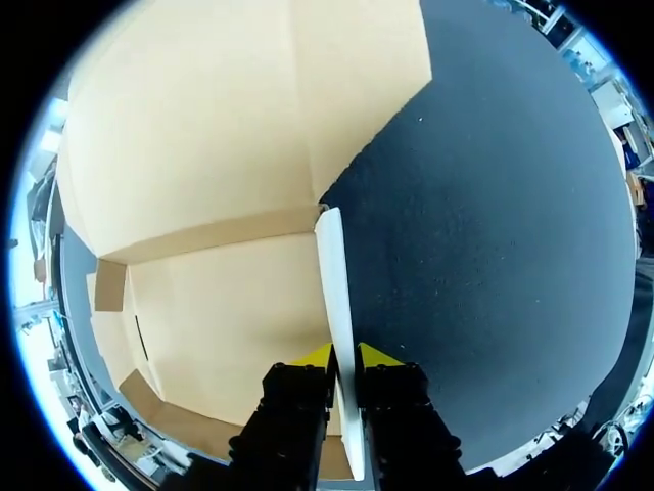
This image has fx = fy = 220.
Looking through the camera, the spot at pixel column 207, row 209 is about 0.101 m away.
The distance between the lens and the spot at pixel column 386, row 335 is 0.107 m.
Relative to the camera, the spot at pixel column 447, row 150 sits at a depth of 0.101 m.
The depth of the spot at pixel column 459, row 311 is 0.103 m.
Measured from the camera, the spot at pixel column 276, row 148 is 0.099 m away.
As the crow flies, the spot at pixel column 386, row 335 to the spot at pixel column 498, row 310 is 0.070 m.
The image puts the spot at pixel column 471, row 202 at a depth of 0.101 m.
